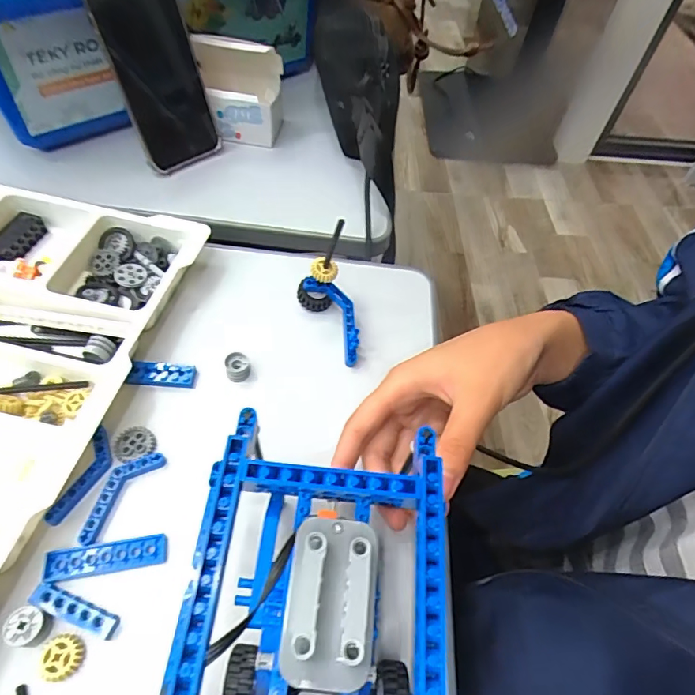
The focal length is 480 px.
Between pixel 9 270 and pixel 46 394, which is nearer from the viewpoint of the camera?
pixel 46 394

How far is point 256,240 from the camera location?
17.44 inches

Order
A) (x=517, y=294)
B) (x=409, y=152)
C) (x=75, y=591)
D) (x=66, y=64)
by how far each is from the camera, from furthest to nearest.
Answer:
(x=409, y=152) > (x=517, y=294) > (x=66, y=64) > (x=75, y=591)

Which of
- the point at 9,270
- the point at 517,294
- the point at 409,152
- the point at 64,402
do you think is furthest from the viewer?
the point at 409,152

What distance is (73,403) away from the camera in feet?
1.015

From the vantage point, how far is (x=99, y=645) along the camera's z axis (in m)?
0.248

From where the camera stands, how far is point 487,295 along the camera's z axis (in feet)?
4.083

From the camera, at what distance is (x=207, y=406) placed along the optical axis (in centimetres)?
33.6

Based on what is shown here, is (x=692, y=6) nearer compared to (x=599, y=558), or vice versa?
(x=599, y=558)

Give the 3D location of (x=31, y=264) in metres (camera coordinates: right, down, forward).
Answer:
(-0.252, -0.066, 0.379)

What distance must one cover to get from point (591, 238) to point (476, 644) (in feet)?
4.760

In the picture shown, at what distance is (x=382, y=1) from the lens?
0.537m

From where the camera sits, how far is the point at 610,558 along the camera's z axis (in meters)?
0.262

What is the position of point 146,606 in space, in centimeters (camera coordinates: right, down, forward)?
(-11.1, 14.3, 26.2)

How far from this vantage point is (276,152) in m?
0.501

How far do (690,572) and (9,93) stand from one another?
1.936 ft

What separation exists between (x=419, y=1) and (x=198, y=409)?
0.557m

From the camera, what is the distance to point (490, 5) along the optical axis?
1545 mm

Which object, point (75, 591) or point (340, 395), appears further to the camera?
point (340, 395)

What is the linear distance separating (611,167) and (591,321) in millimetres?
1644

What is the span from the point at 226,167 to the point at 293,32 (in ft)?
0.660

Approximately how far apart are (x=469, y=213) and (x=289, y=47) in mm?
1027

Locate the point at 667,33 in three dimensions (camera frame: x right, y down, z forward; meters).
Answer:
(0.957, -0.938, 1.425)
